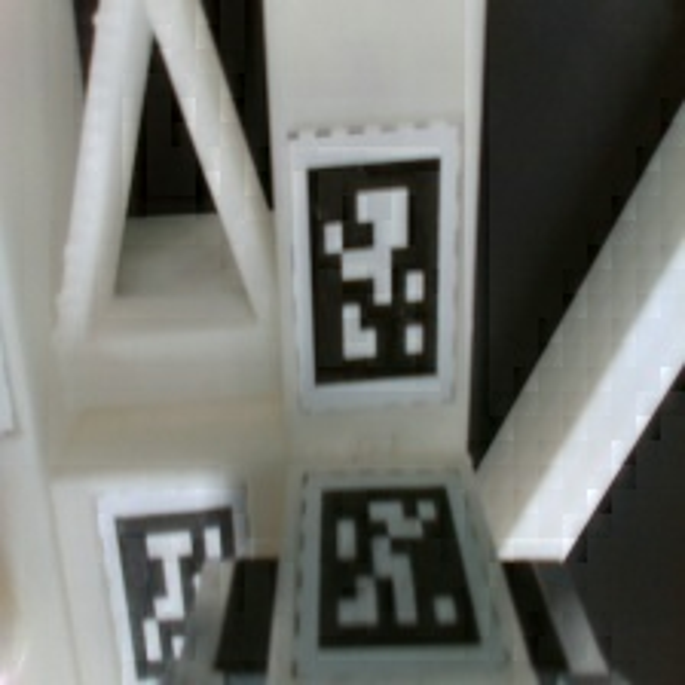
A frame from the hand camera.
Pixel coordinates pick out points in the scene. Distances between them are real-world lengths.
Let me check the distance from the spot at <181, 145> to the spot at <634, 215>. ~6.2 inches
I need to know: is the spot at <634, 334> over 2 inches from the camera? Write 1 for yes and 0 for no. 1
Is it the spot at <493, 292> or the spot at <652, 561> that's farther from the camera? the spot at <652, 561>
Which of the two, the spot at <194, 334> or the spot at <634, 215>, is further from the camera? the spot at <634, 215>
What distance is the spot at <181, 145> from the camera at? ~6.4 inches
Please report the distance between the lens and the spot at <665, 316>. ~6.0 inches
